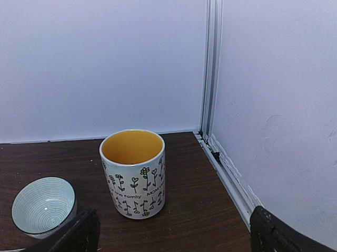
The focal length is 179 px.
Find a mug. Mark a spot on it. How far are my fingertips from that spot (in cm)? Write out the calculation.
Where the fingertips would meet: pixel (174, 220), depth ~ 9.2 cm
Mug: pixel (133, 176), depth ~ 20.2 cm
Ahead = object depth - fingertip depth = 20.2 - 9.2 = 11.0 cm
Right of the fingertips ~ -4.7 cm
Down from the fingertips ~ 0.6 cm
Straight-line distance = sqrt(ahead**2 + right**2 + down**2) = sqrt(11.0**2 + (-4.7)**2 + 0.6**2) = 12.0 cm
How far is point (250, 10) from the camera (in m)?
0.28
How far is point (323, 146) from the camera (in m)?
0.17
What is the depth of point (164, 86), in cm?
46.9
